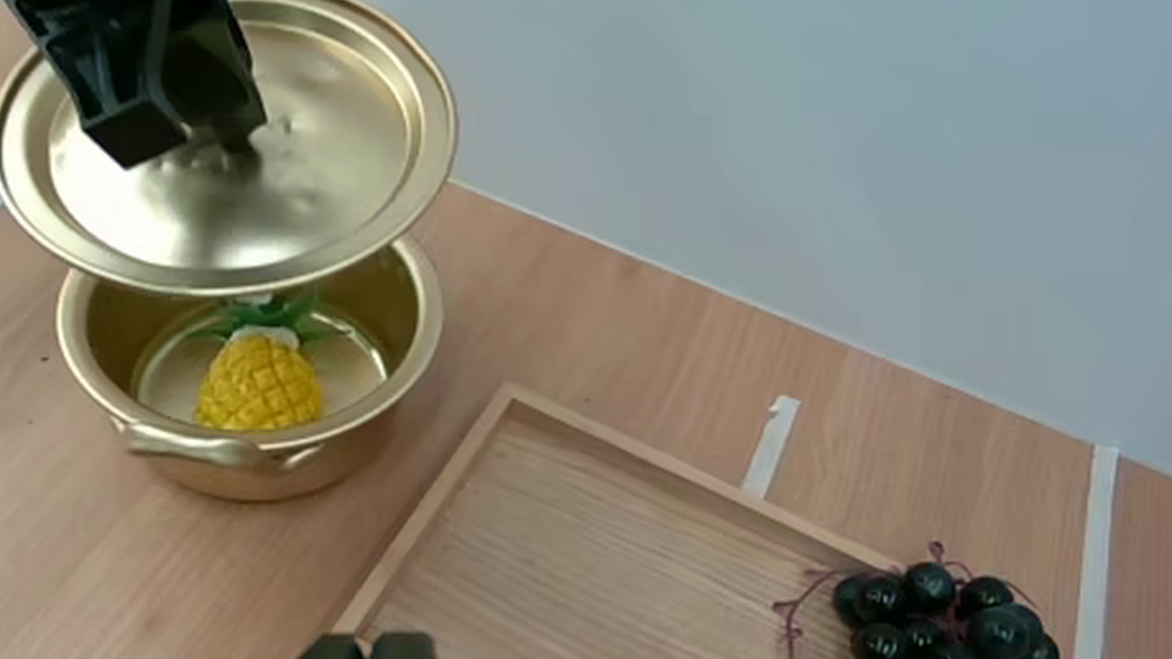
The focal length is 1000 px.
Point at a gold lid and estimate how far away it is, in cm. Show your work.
Pixel: (356, 144)
Opposite edges: (22, 223), (435, 68)
Size in pixels = sqrt((435 - 22)^2 + (223 - 68)^2) = 441 px
Real size ≈ 16.9 cm
Distance from the camera = focal length * real size / size in pixels = 1000 * 16.9 / 441 = 38.3 cm
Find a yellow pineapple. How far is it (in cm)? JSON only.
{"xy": [259, 386], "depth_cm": 43.1}
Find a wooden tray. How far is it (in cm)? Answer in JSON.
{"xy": [593, 583], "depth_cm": 43.9}
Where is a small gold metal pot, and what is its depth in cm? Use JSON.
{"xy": [134, 348], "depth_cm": 47.8}
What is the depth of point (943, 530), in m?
0.49
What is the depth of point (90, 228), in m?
0.35
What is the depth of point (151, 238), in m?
0.35
